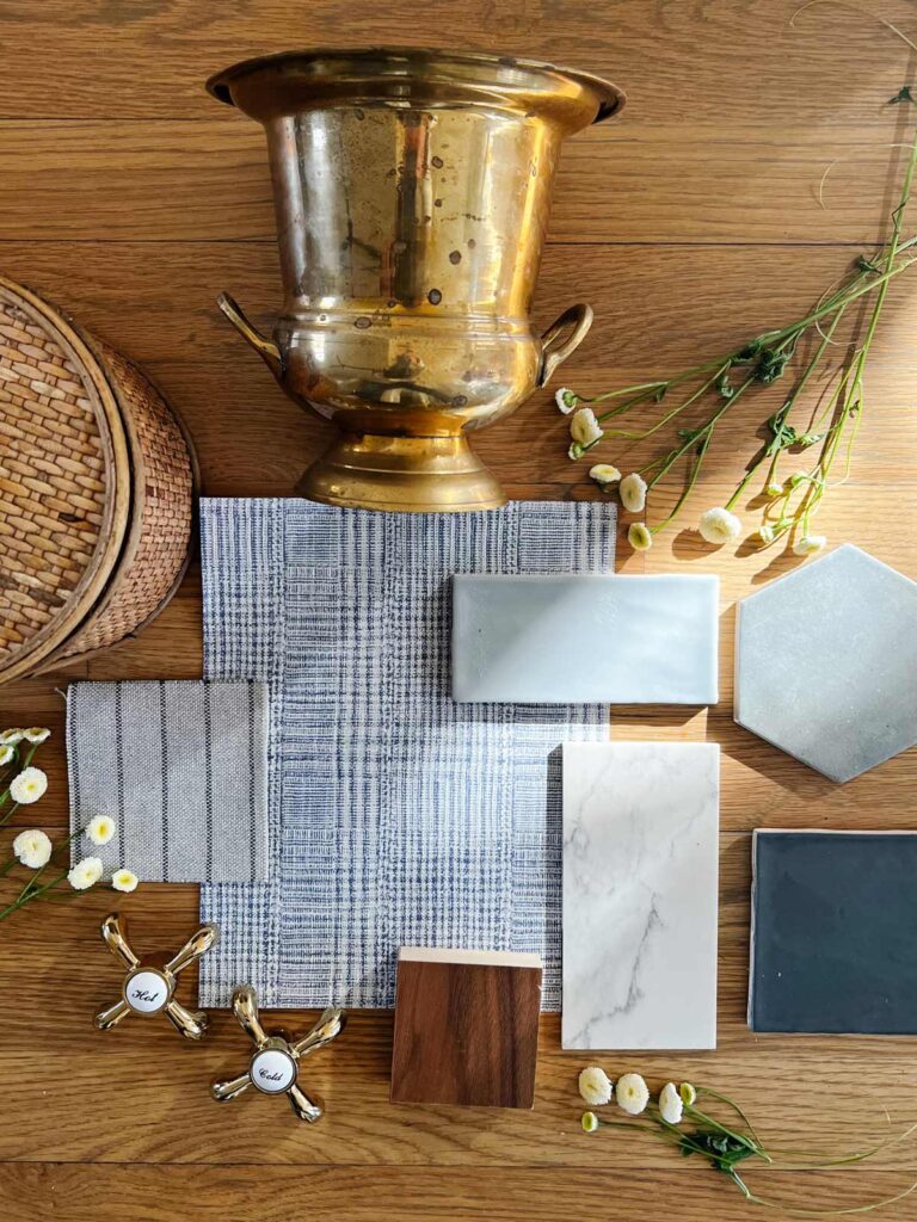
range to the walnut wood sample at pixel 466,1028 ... 79.4 cm
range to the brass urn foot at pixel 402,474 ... 71.8 cm
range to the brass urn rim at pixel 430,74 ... 65.0 cm
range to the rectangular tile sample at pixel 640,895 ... 82.3 cm
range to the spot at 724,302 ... 80.6 cm
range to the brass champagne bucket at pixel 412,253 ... 67.8 cm
